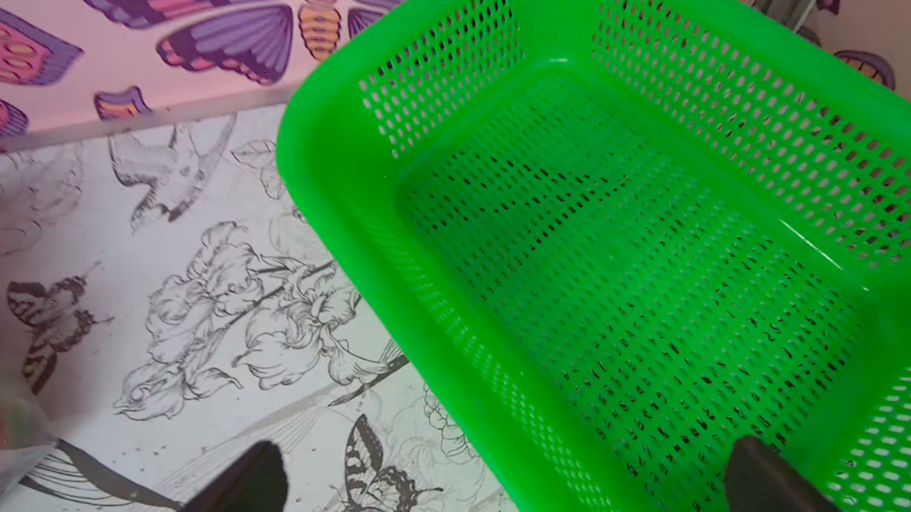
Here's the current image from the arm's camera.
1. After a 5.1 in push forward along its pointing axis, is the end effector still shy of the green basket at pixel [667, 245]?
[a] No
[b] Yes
[b]
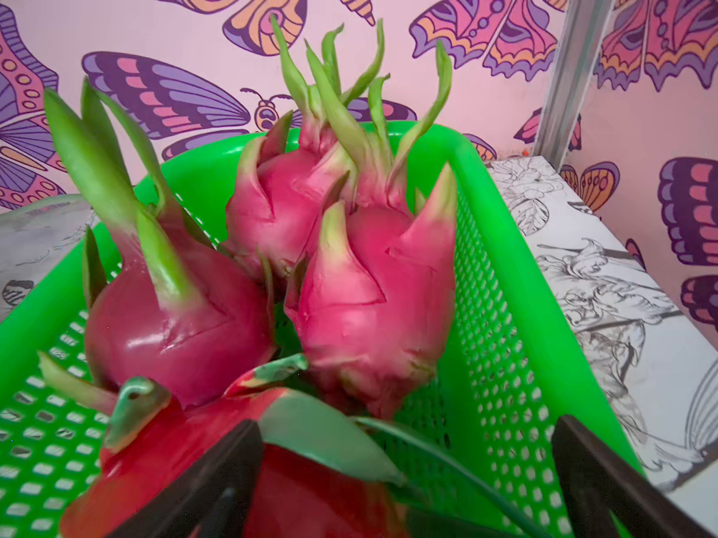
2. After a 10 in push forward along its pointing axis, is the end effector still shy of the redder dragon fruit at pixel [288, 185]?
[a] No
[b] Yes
[a]
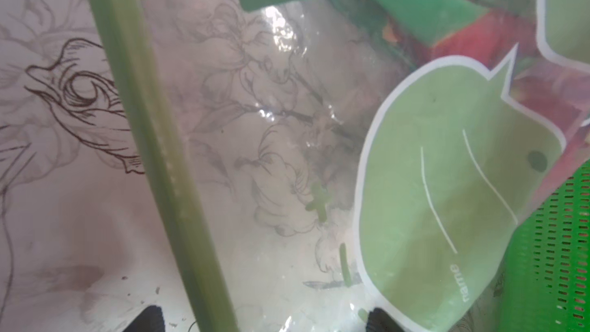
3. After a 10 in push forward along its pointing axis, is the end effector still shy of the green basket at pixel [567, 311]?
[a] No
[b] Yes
[a]
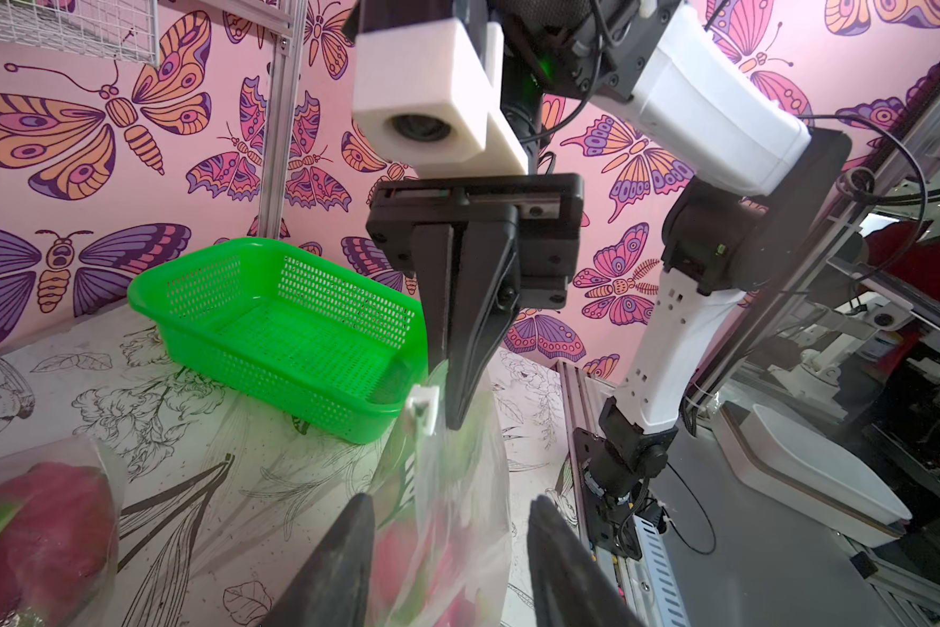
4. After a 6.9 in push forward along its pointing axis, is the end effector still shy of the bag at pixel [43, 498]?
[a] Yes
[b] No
[b]
